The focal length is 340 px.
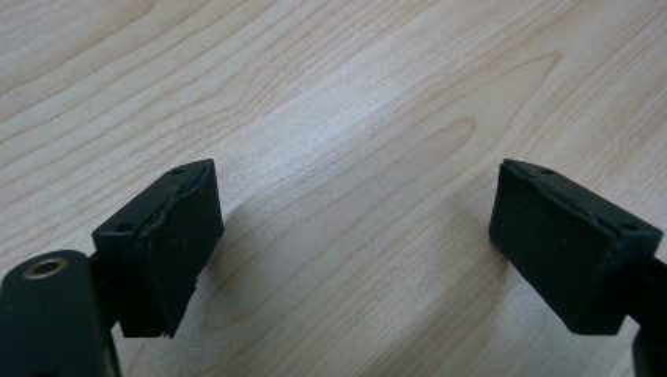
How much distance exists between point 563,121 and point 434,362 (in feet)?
0.303

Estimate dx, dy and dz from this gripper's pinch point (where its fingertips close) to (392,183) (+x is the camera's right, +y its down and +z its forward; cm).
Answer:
(0.9, -0.4, -0.3)

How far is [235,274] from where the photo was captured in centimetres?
9.7

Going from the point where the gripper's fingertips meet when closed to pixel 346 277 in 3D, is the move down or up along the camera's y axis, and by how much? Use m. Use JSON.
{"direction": "down", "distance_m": 0.023}

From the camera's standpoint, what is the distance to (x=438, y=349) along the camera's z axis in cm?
9.0

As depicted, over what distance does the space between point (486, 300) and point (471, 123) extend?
59mm

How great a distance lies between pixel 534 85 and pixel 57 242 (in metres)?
0.167

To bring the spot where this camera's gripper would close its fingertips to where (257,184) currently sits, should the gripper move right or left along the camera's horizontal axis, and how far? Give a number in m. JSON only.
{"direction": "left", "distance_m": 0.034}

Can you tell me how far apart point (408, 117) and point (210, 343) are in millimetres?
93

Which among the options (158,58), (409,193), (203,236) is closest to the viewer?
(203,236)

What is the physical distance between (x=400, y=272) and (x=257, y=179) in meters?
0.052

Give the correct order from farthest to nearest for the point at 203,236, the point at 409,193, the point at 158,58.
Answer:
the point at 158,58, the point at 409,193, the point at 203,236

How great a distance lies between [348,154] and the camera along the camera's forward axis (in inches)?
4.44

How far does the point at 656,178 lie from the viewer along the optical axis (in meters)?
0.110

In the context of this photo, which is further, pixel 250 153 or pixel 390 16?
pixel 390 16

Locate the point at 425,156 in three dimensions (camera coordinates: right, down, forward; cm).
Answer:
(3.0, -1.1, 11.3)

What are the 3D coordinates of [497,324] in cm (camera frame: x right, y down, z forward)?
(4.4, 3.7, 9.2)

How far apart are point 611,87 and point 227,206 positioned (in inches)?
5.62

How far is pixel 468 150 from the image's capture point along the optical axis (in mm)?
114

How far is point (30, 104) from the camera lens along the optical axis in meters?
0.120

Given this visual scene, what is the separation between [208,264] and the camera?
3.88 inches

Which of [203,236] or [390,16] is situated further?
[390,16]

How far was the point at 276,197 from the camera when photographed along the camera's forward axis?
10.7 centimetres

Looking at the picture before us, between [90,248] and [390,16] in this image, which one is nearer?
[90,248]

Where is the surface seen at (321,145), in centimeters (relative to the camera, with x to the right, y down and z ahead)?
(-0.4, -1.5, 11.4)

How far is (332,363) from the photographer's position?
8.9cm

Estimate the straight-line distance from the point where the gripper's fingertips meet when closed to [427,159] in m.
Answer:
0.024
